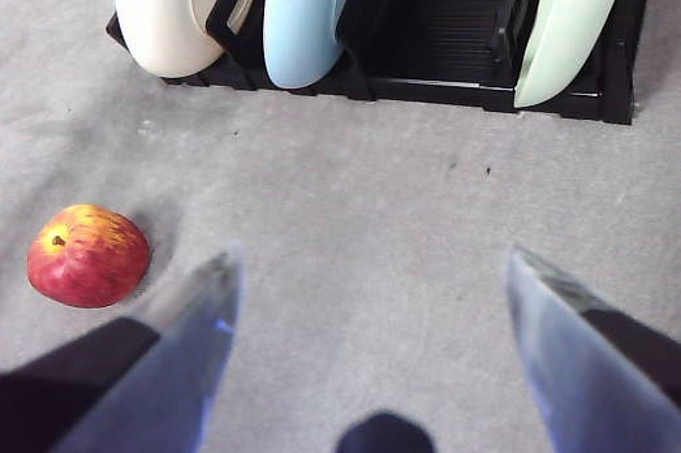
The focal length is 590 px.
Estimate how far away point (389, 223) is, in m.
0.387
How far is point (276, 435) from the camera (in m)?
0.350
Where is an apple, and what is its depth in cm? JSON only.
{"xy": [87, 254], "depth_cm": 39.5}
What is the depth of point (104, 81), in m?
0.588
